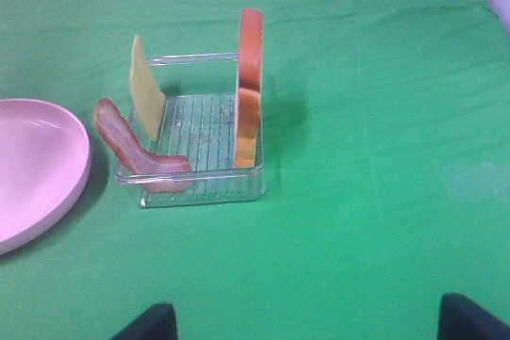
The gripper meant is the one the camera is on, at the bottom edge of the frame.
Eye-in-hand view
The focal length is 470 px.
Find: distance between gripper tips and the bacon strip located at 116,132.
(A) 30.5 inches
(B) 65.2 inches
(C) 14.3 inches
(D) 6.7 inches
(C)
